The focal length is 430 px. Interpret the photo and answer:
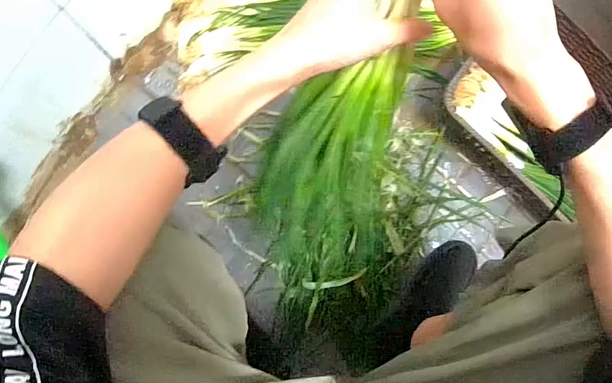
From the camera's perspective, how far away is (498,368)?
34.5 centimetres

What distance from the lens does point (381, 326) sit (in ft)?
2.46

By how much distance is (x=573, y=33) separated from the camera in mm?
778

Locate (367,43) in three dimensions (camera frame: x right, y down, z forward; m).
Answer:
(0.042, -0.109, 0.299)

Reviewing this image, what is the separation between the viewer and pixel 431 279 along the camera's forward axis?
0.77 meters

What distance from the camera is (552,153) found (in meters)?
0.26

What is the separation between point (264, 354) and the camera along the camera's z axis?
0.77 m

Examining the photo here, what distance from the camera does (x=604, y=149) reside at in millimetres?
233

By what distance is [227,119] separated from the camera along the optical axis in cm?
26.9

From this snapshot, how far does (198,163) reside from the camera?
0.27 m
